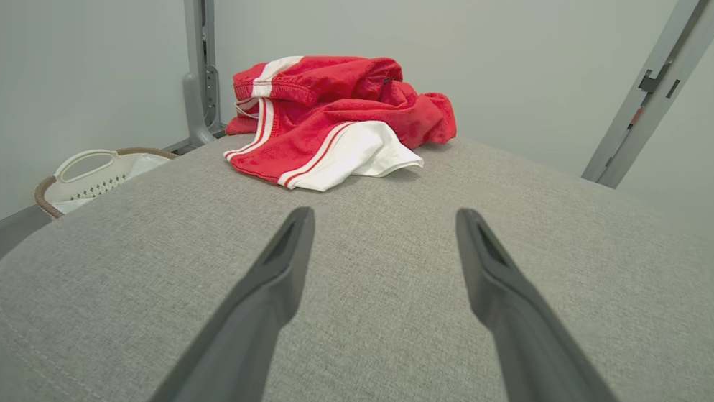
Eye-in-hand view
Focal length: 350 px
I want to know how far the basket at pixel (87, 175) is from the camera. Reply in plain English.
I'd say 25.9in.
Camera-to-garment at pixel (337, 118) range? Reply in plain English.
About 14.6in from the camera.
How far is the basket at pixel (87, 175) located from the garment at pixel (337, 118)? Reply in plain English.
Estimated: 22.1in.
